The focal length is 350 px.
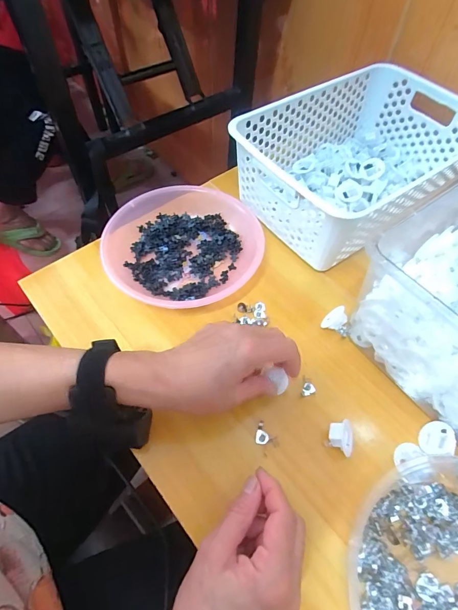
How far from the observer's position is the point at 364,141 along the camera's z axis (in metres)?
0.56

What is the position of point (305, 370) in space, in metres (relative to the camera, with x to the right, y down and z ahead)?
(0.082, 0.070, 0.378)

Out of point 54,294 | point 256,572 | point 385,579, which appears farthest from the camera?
point 54,294

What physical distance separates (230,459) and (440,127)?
533 millimetres

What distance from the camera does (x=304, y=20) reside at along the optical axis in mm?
640

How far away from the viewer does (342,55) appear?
2.005 feet

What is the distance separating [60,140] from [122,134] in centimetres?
21.5

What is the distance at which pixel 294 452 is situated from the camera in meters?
0.34

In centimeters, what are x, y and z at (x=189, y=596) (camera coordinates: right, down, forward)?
(-2.6, 19.7, 23.8)

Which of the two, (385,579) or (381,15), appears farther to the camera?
(381,15)

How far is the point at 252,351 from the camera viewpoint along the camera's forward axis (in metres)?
0.29

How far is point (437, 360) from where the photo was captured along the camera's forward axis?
328mm

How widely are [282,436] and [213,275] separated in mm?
204

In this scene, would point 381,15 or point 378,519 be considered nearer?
point 378,519

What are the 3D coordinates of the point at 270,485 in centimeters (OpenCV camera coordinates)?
(3.3, 14.4, 28.1)

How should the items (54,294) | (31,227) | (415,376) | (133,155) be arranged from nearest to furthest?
(415,376) < (54,294) < (31,227) < (133,155)

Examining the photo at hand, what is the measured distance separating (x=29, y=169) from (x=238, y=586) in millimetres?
846

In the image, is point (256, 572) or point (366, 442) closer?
point (256, 572)

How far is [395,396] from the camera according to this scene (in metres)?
0.37

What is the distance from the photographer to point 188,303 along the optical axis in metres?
0.38

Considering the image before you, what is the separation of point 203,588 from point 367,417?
21.6 cm

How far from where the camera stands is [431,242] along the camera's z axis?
15.00 inches

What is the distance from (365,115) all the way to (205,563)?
0.63 metres
